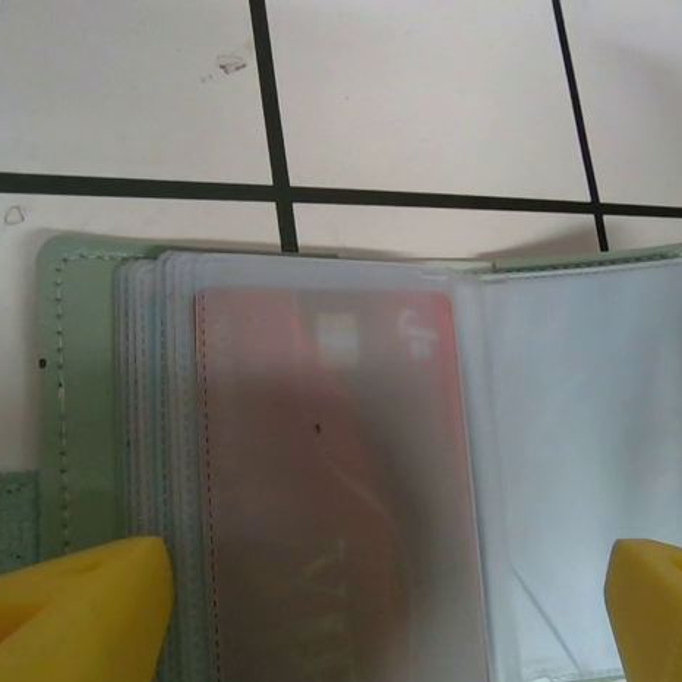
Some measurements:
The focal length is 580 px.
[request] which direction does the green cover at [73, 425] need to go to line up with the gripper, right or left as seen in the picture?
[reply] right
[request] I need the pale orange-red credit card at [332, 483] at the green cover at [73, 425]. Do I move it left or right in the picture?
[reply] left
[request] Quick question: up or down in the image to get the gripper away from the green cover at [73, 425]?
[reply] down
